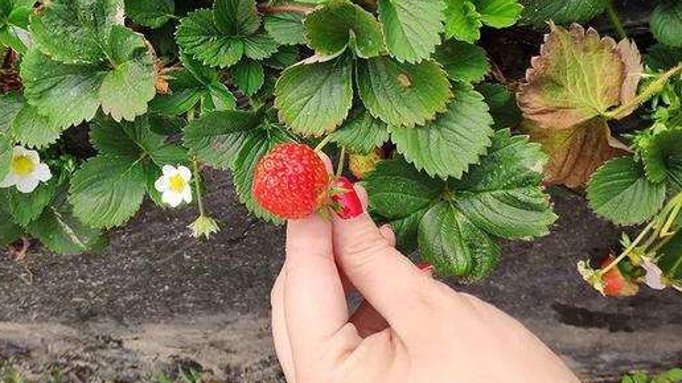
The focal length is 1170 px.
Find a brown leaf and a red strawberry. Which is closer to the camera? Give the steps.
Brown leaf: pixel (579, 77), depth ≈ 58.8 cm
Red strawberry: pixel (291, 181), depth ≈ 51.6 cm
Comparison: 51.6 < 58.8
Answer: red strawberry
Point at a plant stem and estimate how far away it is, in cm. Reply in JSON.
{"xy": [644, 93], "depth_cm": 57.6}
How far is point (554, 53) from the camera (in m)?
0.59
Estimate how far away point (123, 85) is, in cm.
58.2
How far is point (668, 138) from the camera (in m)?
0.57
